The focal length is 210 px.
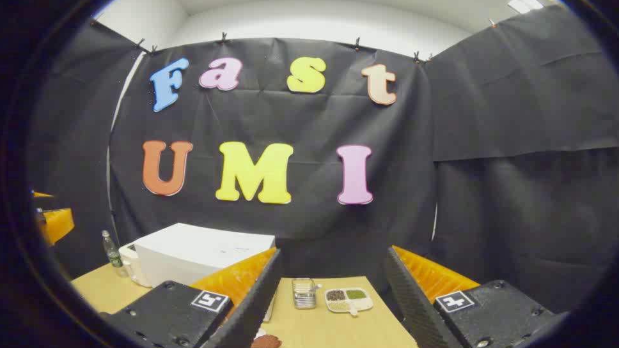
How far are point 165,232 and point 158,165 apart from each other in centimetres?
45.9

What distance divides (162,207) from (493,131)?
1.54 m

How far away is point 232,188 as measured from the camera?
2.968ft

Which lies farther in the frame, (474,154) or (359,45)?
(359,45)

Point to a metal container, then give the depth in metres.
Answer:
(304,292), 0.621 metres

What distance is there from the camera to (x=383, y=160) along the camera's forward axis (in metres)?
0.91

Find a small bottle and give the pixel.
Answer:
(108,249)

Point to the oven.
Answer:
(197,255)

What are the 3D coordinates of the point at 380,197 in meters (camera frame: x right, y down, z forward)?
(0.332, 0.129, 0.918)

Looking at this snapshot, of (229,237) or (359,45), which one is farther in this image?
(359,45)

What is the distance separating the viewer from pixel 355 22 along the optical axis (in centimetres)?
101.5

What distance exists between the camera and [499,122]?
497 mm

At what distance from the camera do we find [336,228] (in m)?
0.91

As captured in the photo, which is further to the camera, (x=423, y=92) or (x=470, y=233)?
(x=423, y=92)

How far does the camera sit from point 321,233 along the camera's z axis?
0.90 metres

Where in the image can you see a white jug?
[130,265]

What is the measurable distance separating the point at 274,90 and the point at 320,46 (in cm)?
43.0

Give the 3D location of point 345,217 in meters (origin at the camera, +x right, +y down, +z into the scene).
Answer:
(0.164, 0.228, 0.909)

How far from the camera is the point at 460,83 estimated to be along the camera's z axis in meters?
0.67

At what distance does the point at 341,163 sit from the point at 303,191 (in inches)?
8.96

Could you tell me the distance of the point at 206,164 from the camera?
0.90 meters
